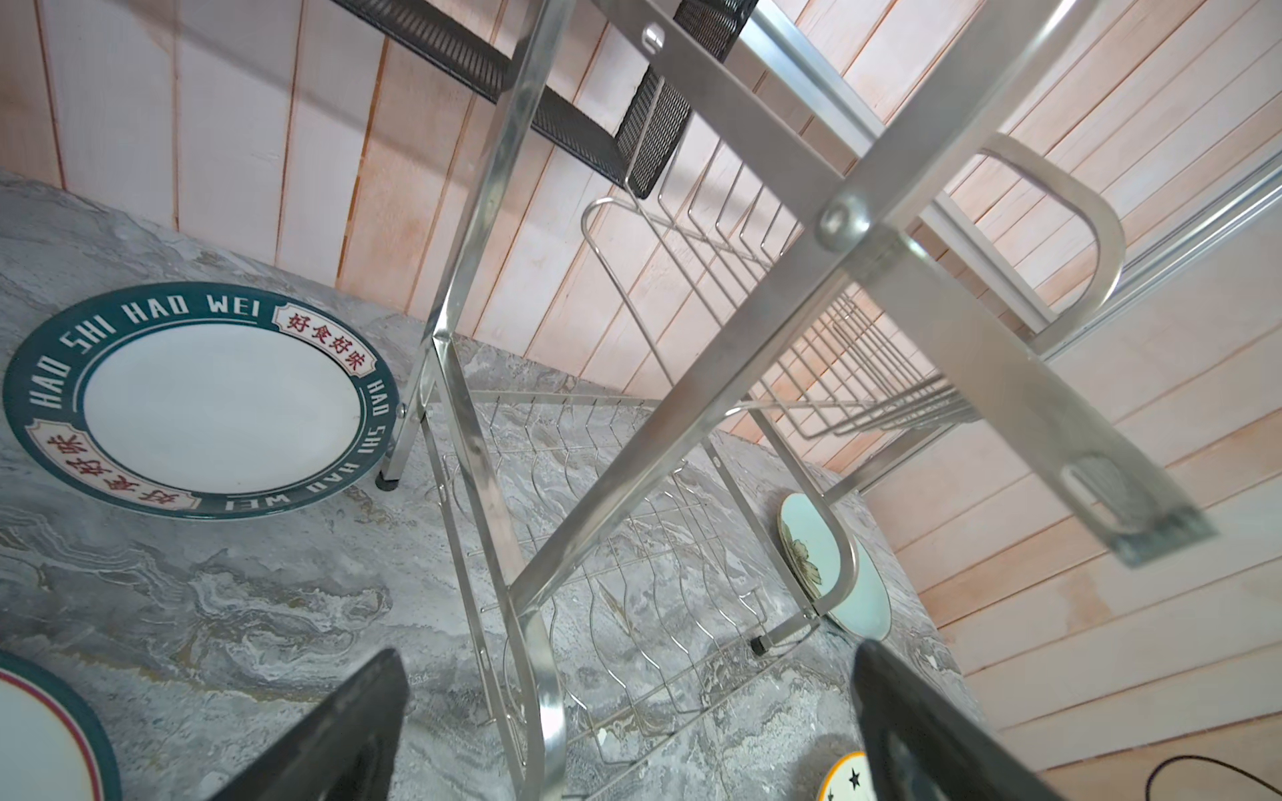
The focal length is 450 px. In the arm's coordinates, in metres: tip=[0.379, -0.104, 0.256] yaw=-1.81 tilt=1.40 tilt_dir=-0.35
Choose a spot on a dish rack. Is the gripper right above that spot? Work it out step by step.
Dish rack: pixel (694, 400)
Spot straight below the gripper: below the picture
Offset right in the picture ≈ 0.001 m
Offset up in the picture ≈ 0.052 m
Picture right, in the arm's axes = (cos(yaw), sin(yaw)) = (cos(-1.81), sin(-1.81)) = (-0.237, -0.972)
Picture up, in the arm's axes = (-sin(yaw), cos(yaw)) = (0.972, -0.237)
Move = offset right × picture right + offset up × picture up = 0.001 × (-0.237, -0.972) + 0.052 × (0.972, -0.237) = (0.050, -0.013) m
Target = tip + move = (0.379, -0.104) + (0.050, -0.013) = (0.429, -0.117) m
Distance to move = √(0.050² + (-0.013)²) = 0.052 m
Lined up (within 0.02 m)? 0.052 ≥ 0.02, so no
